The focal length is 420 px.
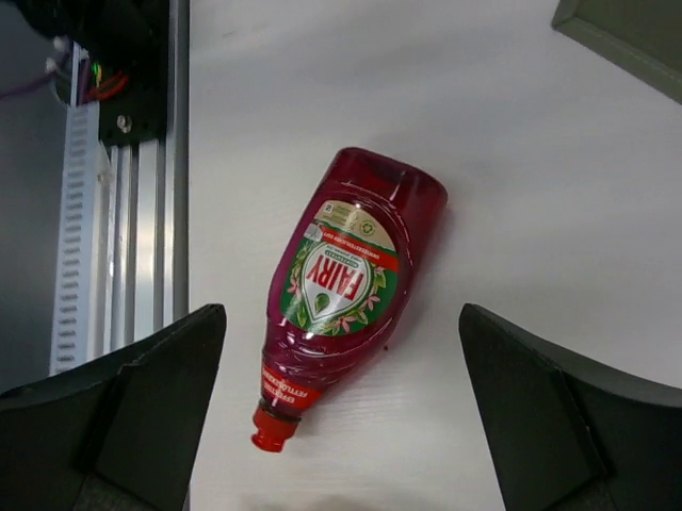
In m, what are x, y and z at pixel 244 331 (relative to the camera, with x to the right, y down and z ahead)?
(-0.078, 0.056, 0.325)

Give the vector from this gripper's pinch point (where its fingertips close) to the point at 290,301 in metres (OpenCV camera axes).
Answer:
(-0.033, 0.007, 0.115)

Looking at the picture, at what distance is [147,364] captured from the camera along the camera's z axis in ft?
0.30

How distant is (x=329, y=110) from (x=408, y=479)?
279mm

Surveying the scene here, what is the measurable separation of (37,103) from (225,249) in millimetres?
289

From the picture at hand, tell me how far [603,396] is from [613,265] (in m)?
0.23

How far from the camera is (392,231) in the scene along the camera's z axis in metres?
0.26

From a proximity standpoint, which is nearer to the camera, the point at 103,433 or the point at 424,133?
the point at 103,433

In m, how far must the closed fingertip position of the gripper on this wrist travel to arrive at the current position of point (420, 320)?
0.15

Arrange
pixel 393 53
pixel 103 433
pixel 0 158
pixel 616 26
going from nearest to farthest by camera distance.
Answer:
pixel 103 433 → pixel 616 26 → pixel 393 53 → pixel 0 158

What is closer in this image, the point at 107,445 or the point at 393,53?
the point at 107,445

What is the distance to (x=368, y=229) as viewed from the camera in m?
0.26

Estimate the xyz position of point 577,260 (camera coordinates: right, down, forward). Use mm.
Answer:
(150, 0, 268)

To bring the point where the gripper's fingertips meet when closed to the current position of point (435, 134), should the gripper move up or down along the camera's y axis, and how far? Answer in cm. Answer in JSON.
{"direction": "up", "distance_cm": 11.2}

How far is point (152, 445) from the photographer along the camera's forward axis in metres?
0.10

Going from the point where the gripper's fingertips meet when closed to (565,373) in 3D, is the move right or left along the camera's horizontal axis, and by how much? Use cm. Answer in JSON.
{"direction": "right", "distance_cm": 4.7}

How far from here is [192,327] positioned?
119 millimetres

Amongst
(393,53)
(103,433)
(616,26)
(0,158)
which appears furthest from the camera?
(0,158)

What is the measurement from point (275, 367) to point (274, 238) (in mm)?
110

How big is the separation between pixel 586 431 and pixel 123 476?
0.09 m

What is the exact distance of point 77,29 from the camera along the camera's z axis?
327 mm

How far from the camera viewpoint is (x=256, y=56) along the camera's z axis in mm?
367

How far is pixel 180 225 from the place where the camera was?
1.183 ft

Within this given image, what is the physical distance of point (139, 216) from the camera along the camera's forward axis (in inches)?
14.68

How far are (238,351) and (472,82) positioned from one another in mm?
270

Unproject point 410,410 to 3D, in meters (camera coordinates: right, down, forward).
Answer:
(0.044, 0.101, 0.280)
